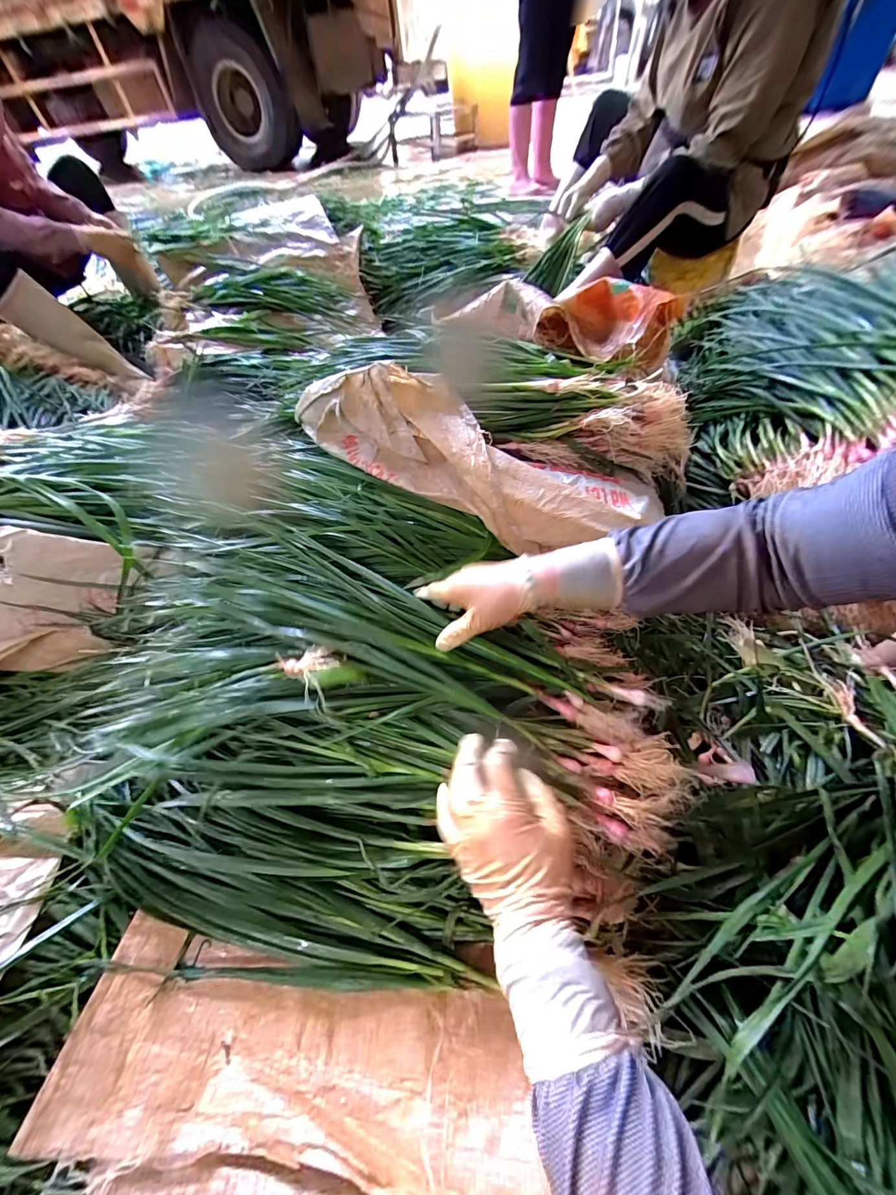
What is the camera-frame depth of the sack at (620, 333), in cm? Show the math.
Opposite edges: (541, 310), (669, 352)
Physical size across the view ≈ 22.7 cm
Size in pixels = √((669 − 541)² + (352 − 310)²) = 135 px
Focal length ≈ 380 px
Depth = focal length × physical size ÷ size in pixels = 380 × 22.7 ÷ 135 = 63.9 cm
